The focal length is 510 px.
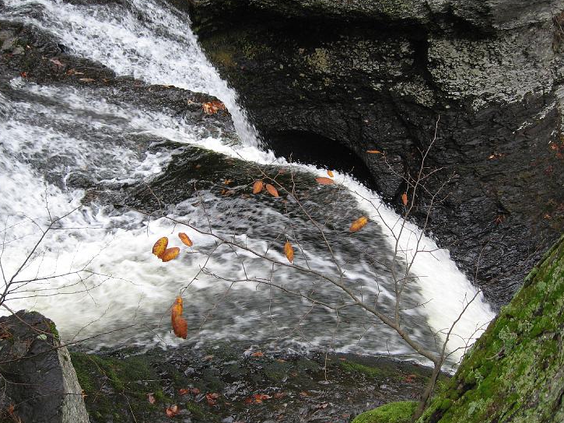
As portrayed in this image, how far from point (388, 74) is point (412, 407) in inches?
211

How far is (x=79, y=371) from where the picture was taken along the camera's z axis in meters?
3.62

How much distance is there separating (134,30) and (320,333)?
19.7ft

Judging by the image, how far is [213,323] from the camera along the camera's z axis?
4564 mm

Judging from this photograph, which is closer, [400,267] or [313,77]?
[400,267]

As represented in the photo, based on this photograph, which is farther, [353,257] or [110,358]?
[353,257]

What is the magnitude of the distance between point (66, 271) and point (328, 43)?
192 inches

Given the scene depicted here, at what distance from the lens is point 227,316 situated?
184 inches

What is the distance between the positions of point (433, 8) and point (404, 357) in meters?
4.50

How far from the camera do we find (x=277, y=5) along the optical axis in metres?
7.29

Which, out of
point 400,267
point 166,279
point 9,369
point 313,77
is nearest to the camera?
point 9,369

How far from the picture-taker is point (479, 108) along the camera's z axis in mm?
6999

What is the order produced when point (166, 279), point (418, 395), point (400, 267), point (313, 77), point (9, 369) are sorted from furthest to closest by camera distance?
1. point (313, 77)
2. point (400, 267)
3. point (166, 279)
4. point (418, 395)
5. point (9, 369)

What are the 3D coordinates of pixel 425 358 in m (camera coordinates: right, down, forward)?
(1.33, 1.37, 4.77)

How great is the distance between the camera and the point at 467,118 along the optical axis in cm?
708

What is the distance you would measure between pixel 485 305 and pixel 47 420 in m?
5.66

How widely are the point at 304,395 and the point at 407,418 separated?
3.39 feet

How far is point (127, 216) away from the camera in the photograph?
563cm

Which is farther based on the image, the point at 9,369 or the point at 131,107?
the point at 131,107

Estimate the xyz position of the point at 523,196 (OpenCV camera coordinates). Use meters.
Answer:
(3.42, -0.21, 7.28)

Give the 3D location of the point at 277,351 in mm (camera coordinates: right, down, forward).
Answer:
(-40, 1183, 4314)

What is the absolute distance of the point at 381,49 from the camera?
7259 millimetres

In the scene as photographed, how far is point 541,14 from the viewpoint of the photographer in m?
6.63
